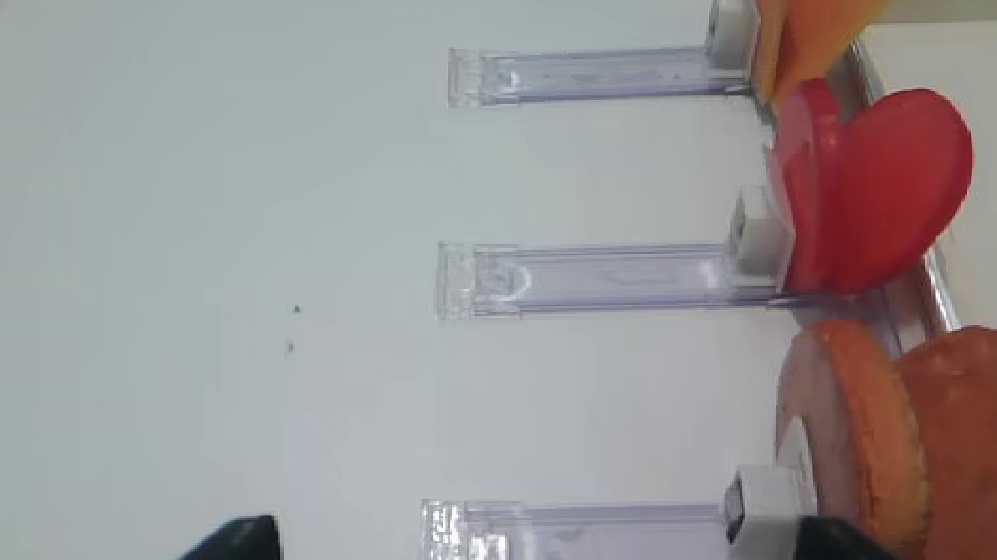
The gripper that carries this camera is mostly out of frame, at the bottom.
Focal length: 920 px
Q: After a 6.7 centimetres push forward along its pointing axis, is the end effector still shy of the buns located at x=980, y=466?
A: Yes
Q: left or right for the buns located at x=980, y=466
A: Right
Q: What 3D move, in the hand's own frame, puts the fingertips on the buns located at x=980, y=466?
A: 13.6 centimetres right; 6.7 centimetres down; 14.2 centimetres forward
